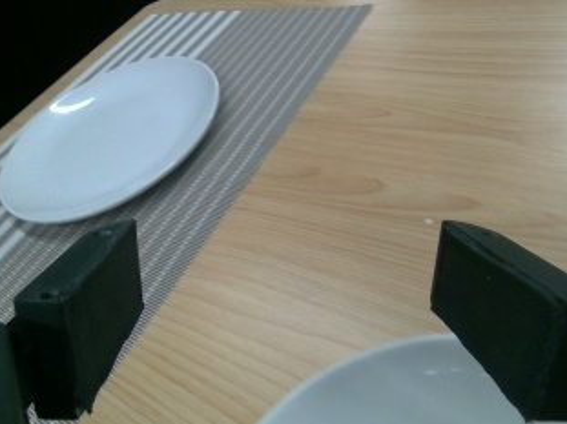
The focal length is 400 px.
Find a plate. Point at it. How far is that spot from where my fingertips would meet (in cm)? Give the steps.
Where the fingertips would meet: pixel (285, 241), depth ~ 11.2 cm
Plate: pixel (117, 131), depth ~ 35.3 cm
Forward = object depth - fingertip depth = 35.3 - 11.2 = 24.1 cm
Right of the fingertips ~ -13.1 cm
Down from the fingertips ~ -8.3 cm
Distance = sqrt(forward**2 + right**2 + down**2) = sqrt(24.1**2 + (-13.1)**2 + (-8.3)**2) = 28.7 cm
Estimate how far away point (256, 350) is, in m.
0.191
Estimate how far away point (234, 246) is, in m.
0.235
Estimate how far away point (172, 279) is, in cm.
23.3
